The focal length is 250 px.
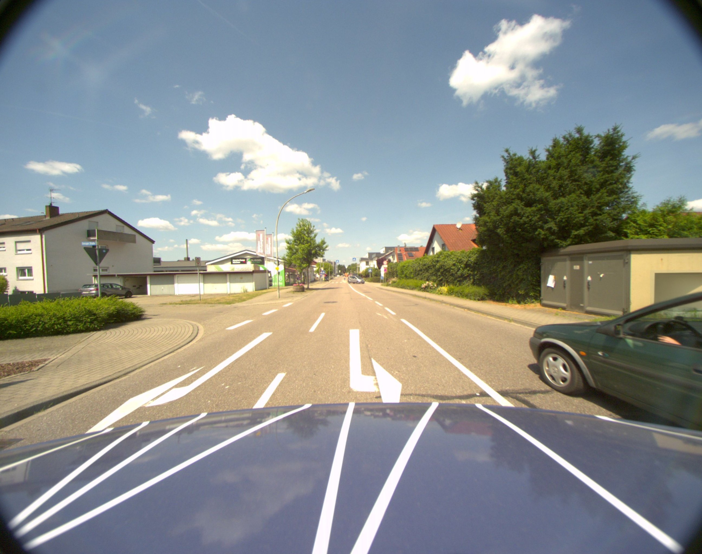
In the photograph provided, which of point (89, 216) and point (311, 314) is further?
point (89, 216)

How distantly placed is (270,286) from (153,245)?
764 inches

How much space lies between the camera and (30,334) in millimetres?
6996

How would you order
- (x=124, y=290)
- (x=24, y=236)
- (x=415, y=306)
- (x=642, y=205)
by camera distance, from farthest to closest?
(x=24, y=236) → (x=124, y=290) → (x=415, y=306) → (x=642, y=205)

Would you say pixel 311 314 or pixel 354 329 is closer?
pixel 354 329

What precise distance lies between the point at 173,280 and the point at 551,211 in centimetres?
3174

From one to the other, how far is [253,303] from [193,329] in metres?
8.09

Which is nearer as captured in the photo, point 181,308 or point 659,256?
point 659,256

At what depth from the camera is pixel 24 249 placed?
26.6 metres

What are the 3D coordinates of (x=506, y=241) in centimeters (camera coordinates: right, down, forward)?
(602, -151, 965)

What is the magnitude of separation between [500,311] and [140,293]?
35.6 m

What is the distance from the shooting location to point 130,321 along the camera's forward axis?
386 inches

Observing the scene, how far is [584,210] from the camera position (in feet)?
26.3

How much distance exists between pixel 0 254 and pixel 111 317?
117ft

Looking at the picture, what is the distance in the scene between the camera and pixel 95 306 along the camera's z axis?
28.3ft

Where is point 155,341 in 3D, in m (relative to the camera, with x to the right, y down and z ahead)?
(-5.56, 1.74, 6.98)

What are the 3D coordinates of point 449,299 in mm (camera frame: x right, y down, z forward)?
(6151, 1234, 15531)

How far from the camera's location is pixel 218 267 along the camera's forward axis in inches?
1290

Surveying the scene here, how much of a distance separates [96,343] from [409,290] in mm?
20989

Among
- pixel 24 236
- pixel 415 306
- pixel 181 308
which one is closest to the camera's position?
pixel 415 306

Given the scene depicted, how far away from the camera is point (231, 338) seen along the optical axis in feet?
23.2

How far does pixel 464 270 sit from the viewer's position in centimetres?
1518

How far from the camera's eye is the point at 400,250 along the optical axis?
6068cm
